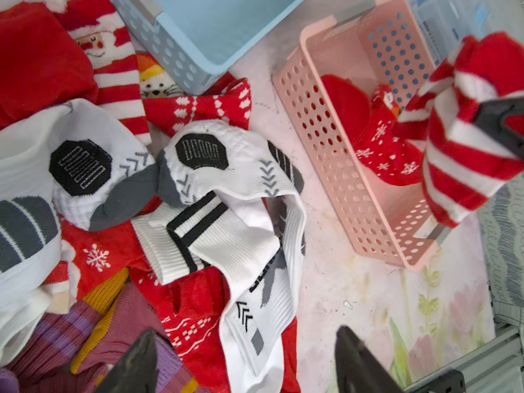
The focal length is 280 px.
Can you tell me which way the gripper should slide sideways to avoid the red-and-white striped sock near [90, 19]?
Right.
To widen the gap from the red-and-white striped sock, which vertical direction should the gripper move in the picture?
Down.
